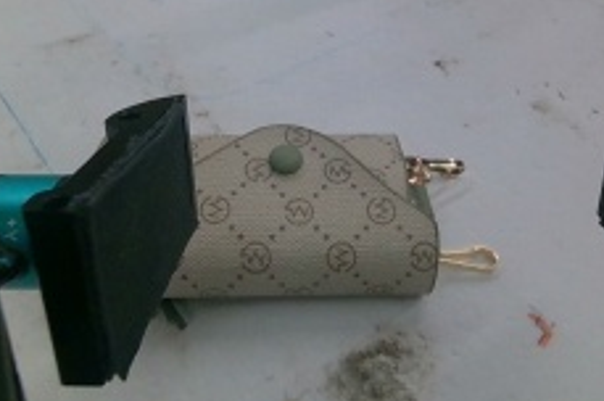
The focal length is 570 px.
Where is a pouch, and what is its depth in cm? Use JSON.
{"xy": [317, 230], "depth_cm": 16.7}
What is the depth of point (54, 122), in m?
0.232
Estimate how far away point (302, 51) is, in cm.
28.2
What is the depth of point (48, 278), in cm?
6.8
